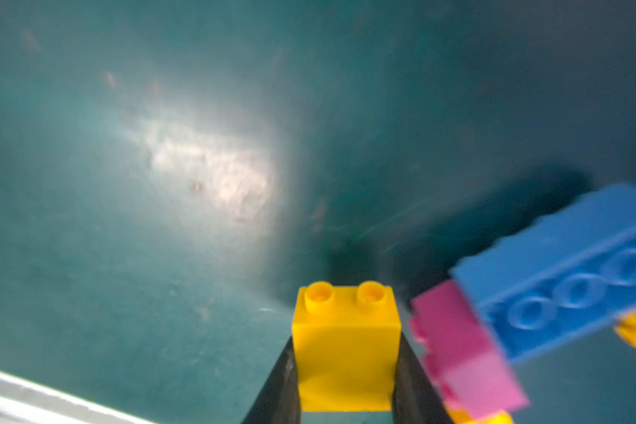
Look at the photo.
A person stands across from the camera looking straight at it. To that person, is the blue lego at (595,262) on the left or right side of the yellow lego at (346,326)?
left
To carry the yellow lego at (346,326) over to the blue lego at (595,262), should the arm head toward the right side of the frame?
yes
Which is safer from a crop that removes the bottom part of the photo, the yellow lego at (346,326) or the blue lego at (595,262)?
the blue lego
